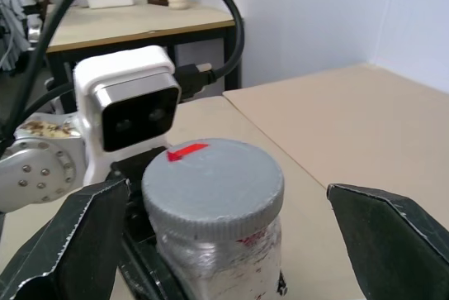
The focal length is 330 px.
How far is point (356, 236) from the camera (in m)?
0.089
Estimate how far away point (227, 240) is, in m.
0.108
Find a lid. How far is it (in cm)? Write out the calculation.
Location: (212, 189)
Edge pixels: (143, 190), (283, 190)
Size in pixels = 283 - 143 = 140 px
True size ≈ 5.3 cm
Depth = focal length · true size / size in pixels = 330 · 5.3 / 140 = 12.5 cm
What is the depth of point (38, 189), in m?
0.239
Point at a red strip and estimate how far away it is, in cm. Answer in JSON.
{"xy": [177, 155], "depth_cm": 14.7}
